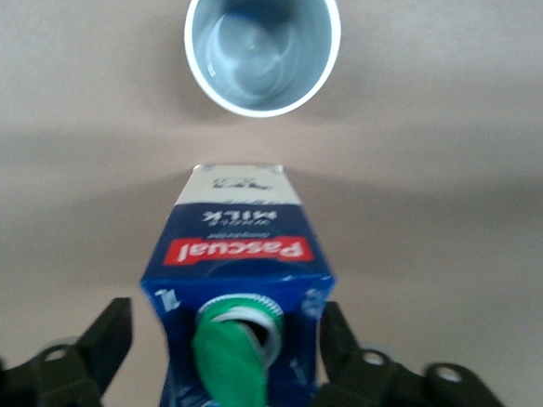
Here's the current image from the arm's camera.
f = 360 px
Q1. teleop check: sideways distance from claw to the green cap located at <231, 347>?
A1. Should be 0.2 in to the right.

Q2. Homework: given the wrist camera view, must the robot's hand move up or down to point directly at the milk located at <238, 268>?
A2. Up, in the image.

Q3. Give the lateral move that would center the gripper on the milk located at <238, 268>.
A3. 0.3 in to the right or so.

